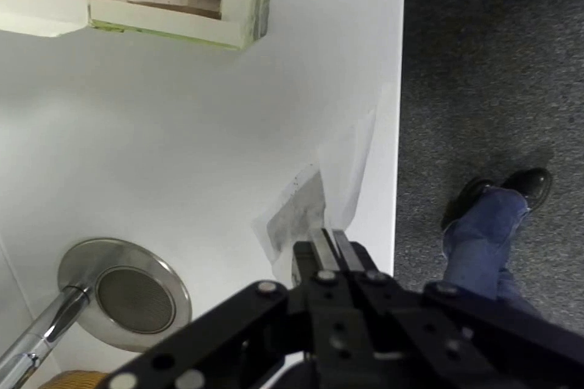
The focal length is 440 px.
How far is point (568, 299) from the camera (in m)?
1.802
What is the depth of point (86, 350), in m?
0.793
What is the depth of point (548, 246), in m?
1.707
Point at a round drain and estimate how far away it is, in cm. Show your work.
Position in the image: (136, 302)
Endpoints: (104, 274), (166, 327)
Size in the image = sqrt((166 - 104)^2 + (327 - 274)^2) = 82 px
Actual size: about 12.8 cm
Depth = focal length * actual size / size in the image = 440 * 12.8 / 82 = 68.7 cm
